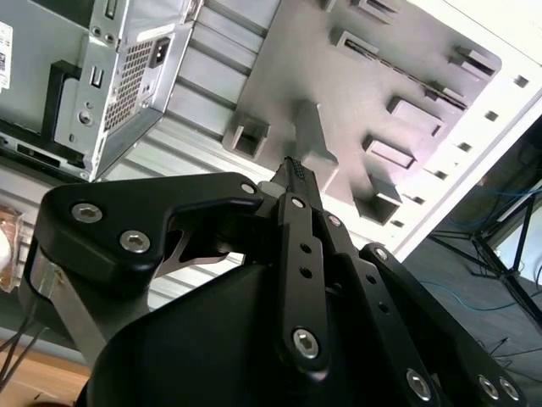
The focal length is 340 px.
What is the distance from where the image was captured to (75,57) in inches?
7.43

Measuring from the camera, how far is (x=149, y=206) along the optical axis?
0.088 meters

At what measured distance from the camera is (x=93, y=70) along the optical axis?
18.1cm

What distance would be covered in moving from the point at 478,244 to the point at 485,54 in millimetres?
1156

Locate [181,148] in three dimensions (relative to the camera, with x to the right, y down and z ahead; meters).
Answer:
(-0.102, -0.060, 0.387)

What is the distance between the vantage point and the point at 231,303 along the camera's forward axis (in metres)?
0.076

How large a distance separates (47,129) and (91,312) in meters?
0.177

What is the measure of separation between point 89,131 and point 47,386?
38.31 inches

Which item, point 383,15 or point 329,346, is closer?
point 329,346

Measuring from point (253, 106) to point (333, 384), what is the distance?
317 mm

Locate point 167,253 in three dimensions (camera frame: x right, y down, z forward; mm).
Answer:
(-30, 15, 99)

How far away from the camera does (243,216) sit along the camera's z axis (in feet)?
0.375

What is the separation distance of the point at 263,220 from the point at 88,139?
14.4 centimetres

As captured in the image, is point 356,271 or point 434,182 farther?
point 434,182

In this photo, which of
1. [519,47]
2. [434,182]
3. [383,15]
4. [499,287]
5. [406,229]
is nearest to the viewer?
[383,15]

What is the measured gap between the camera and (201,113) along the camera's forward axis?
1.193 feet

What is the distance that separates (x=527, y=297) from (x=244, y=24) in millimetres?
1194

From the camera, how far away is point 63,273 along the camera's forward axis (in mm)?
74

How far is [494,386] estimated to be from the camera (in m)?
0.081

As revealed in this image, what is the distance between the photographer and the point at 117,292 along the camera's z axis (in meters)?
0.074

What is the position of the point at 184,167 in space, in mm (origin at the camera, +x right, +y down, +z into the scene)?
(-102, -40, 399)

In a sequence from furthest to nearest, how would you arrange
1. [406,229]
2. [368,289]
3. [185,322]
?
[406,229] → [368,289] → [185,322]

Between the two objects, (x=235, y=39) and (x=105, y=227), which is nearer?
(x=105, y=227)
